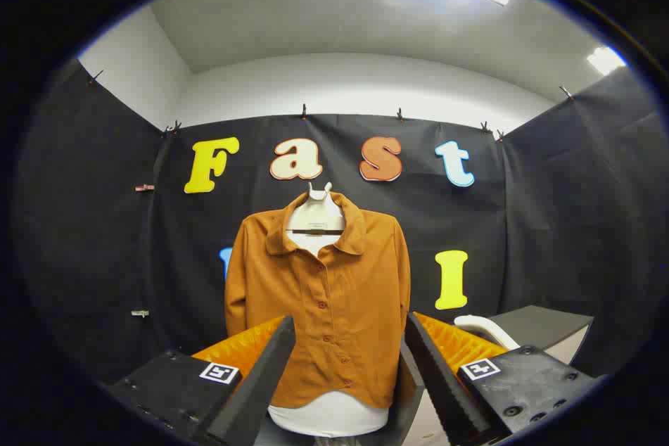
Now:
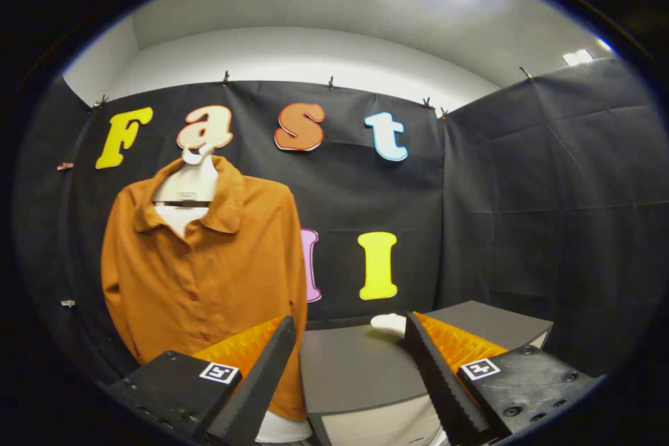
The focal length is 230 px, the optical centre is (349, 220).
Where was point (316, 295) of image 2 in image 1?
hidden
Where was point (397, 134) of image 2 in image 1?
[463, 161]
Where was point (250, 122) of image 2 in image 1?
[334, 154]
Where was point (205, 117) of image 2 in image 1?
[294, 149]
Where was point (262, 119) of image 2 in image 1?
[344, 151]
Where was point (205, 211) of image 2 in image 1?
[337, 238]
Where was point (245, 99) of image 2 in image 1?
[326, 132]
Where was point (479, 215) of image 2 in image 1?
[537, 232]
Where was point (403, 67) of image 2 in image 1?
[457, 90]
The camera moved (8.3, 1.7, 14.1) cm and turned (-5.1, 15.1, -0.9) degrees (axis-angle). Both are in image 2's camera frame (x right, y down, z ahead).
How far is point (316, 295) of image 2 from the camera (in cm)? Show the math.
Same point in image 1: hidden, so can't triangulate
Depth by eye ~ 82.7 cm
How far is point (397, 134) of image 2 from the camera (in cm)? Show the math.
Same point in image 1: (463, 161)
Lens distortion: too large to triangulate
Depth by eye ~ 99.2 cm
